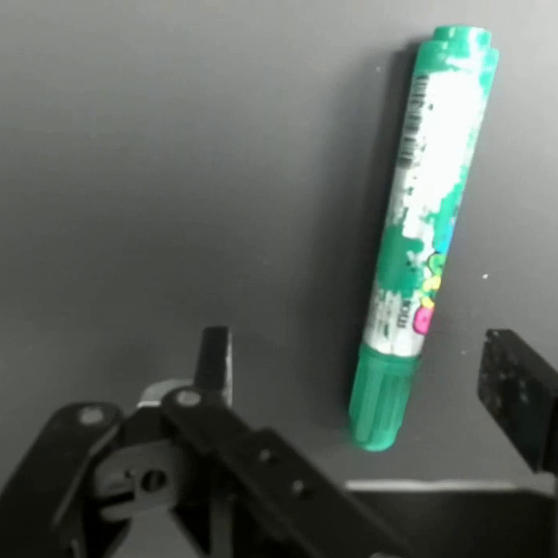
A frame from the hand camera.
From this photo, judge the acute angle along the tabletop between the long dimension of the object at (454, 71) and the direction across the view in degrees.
81 degrees
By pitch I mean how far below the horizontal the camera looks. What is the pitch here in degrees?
73 degrees
